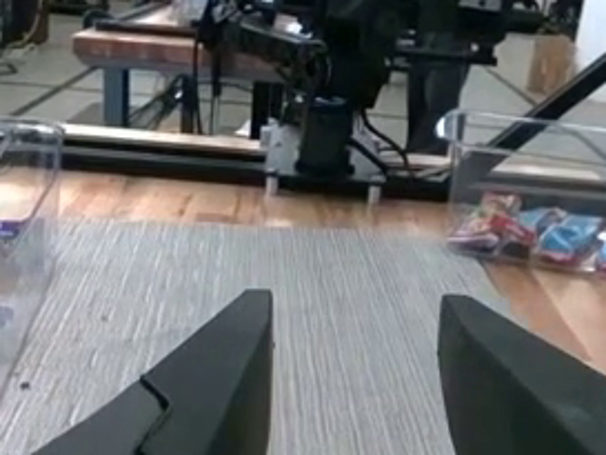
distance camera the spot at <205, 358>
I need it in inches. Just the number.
3.2
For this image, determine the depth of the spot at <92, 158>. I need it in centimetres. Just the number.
79.0
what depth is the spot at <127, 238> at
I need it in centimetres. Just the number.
61.4
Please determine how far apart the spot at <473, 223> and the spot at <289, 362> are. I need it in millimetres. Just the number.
264
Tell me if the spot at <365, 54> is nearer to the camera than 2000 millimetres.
Yes
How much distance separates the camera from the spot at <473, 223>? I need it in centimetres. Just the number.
64.0
